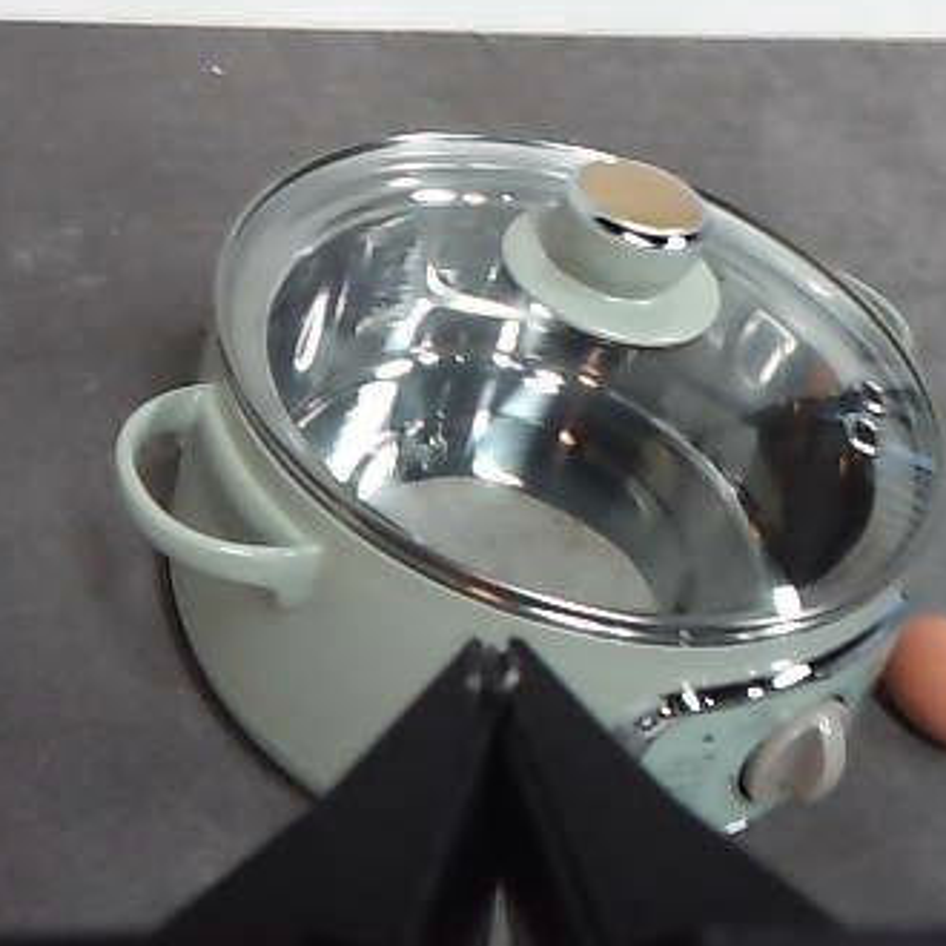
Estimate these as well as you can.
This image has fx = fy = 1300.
### Sideways move to line up with the lid, please. Roughly is fine.
Approximately 1 inch right.

### How far ahead of the fingertips, in the direction they point, is the lid? Roughly is fine.
Looks like 15 inches.

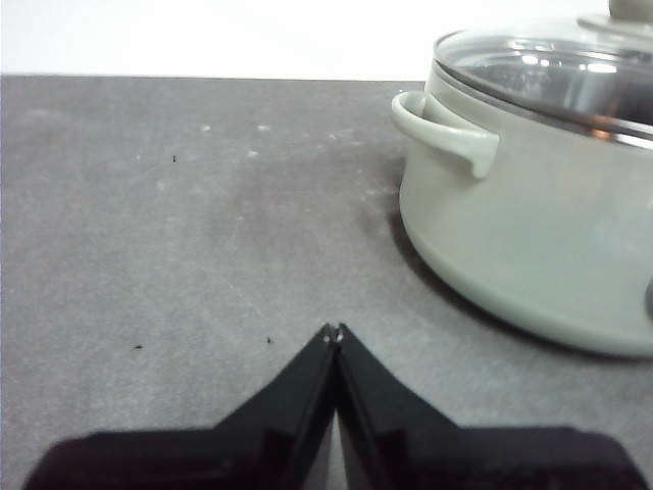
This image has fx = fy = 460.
### Sideways move to line up with the pot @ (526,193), please. Roughly is fine.
Approximately 4 inches right.

### How far ahead of the fingertips, in the direction they point, is the pot? Roughly is fine.
Looks like 5 inches.

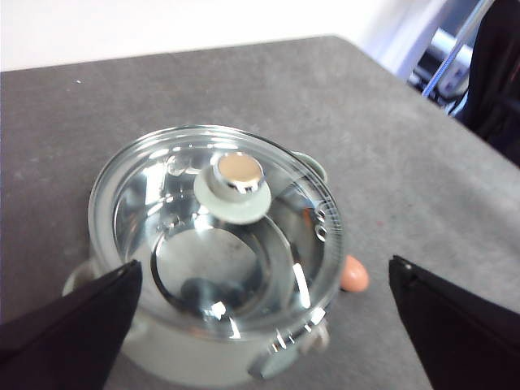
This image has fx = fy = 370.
### Sideways move to line up with the lid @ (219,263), please. Roughly is fine.
Approximately 2 inches left.

### How far ahead of the fingertips, in the direction they point, is the egg? Roughly is fine.
Looks like 12 inches.

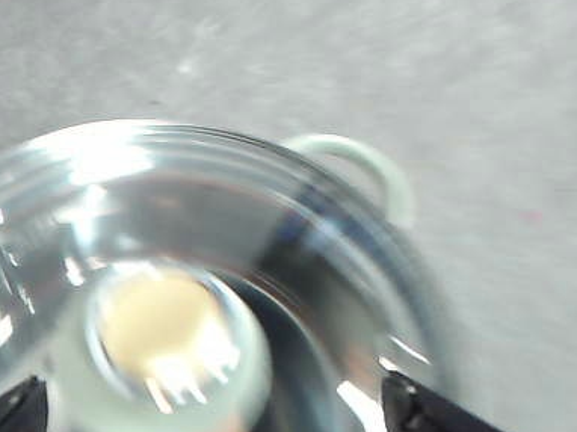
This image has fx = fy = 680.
### How far ahead of the fingertips, in the direction they point, is the lid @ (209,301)? Roughly is fine.
Looks like 3 inches.

